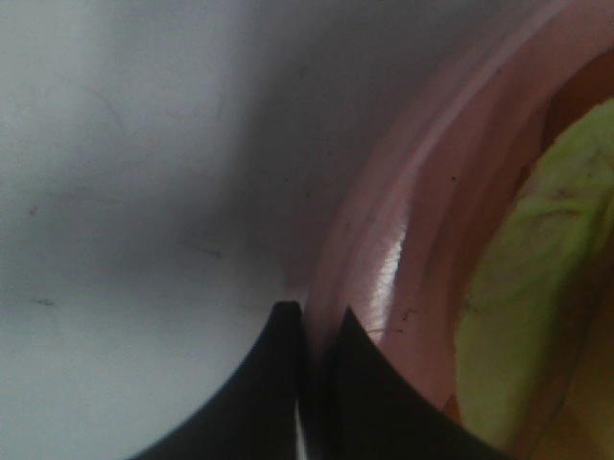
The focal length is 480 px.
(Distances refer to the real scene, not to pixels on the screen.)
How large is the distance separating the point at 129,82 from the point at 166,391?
92mm

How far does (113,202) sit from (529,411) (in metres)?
0.116

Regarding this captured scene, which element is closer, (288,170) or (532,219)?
(532,219)

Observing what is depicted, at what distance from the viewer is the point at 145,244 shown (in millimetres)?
128

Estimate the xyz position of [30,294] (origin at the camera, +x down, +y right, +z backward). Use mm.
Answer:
(21, -70, -123)

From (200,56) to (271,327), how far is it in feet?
0.214

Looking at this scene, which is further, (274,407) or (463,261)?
(463,261)

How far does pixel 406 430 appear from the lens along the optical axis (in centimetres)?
6.6

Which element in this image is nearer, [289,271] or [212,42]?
[212,42]

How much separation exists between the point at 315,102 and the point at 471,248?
2.15 inches

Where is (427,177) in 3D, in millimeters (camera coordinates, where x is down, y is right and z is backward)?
(-8, 28, -109)

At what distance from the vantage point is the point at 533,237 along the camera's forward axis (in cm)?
11.1

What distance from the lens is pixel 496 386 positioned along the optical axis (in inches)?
4.72

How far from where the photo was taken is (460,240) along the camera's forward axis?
116 mm

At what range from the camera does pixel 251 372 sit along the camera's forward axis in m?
0.083

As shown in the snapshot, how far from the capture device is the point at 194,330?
0.468ft

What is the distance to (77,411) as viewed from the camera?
0.140m

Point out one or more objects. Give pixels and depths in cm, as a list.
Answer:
- sandwich (537, 277): 11.3 cm
- round pink plate (402, 239): 11.3 cm
